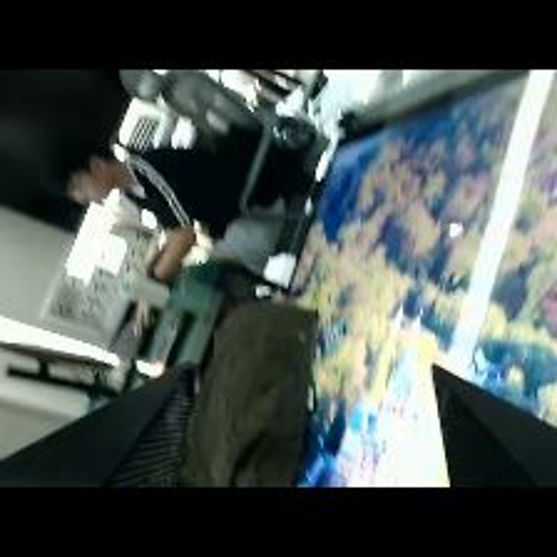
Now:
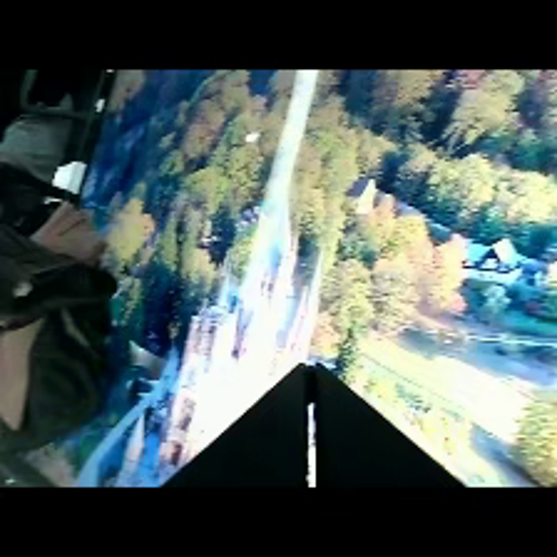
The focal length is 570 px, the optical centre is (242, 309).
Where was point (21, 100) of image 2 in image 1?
[244, 202]
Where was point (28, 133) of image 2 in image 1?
[248, 230]
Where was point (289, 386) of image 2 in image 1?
on the gripper
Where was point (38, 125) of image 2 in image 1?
[257, 223]
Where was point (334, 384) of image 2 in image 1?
on the gripper
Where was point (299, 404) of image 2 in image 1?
on the gripper
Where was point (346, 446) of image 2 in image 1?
on the gripper
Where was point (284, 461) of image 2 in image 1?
on the gripper
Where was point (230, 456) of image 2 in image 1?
on the gripper
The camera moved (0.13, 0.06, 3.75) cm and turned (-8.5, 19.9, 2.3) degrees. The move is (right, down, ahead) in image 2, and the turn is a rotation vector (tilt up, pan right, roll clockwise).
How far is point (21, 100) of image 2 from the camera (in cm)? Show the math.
Same point in image 1: (244, 202)
Lens distortion: small
With the camera's turn undone = (244, 202) rotated by (8.5, -19.9, -2.3) degrees = (26, 105)
Shift in x = 26 − 21 = 5 px, too small to triangulate
Estimated depth ≈ 207.3 cm
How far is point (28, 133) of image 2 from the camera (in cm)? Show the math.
Same point in image 1: (248, 230)
Lens distortion: small
With the camera's turn undone = (248, 230) rotated by (8.5, -19.9, -2.3) degrees = (33, 137)
Shift in x = 33 − 28 = 5 px, too small to triangulate
Estimated depth ≈ 200.0 cm
